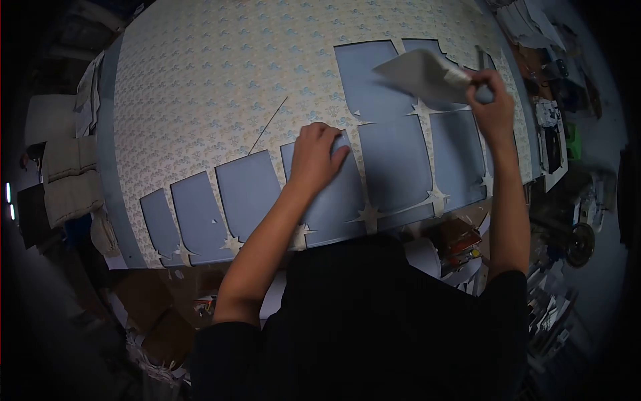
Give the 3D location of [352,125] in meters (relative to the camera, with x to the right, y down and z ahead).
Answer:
(0.073, -0.164, 0.444)

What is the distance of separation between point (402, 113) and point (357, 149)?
0.147 metres

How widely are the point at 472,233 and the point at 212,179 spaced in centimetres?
150.5

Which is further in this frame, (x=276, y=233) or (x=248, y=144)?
(x=248, y=144)

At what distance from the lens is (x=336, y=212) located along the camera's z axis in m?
0.490

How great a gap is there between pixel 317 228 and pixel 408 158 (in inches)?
11.05

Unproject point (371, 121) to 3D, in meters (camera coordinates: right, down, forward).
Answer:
(0.119, -0.178, 0.444)

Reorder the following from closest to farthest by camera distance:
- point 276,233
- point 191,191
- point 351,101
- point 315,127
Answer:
point 276,233
point 315,127
point 351,101
point 191,191

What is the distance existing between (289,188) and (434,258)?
42.38 inches

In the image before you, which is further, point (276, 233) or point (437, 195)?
point (437, 195)

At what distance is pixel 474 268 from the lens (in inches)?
50.15

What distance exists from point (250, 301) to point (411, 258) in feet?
3.179

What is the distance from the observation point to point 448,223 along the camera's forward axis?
49.94 inches

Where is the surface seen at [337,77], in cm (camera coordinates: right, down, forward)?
(4.0, -28.2, 42.3)

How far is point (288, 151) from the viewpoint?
0.466m

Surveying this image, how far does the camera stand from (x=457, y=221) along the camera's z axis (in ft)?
4.037

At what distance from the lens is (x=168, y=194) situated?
0.493 m

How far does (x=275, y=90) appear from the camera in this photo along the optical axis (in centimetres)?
43.3

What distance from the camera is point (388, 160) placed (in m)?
0.459

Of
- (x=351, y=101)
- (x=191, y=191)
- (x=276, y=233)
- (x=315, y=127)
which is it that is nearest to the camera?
(x=276, y=233)

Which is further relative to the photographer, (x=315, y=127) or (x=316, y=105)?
(x=316, y=105)

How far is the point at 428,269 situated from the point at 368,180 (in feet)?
2.892

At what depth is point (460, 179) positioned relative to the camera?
0.462 metres
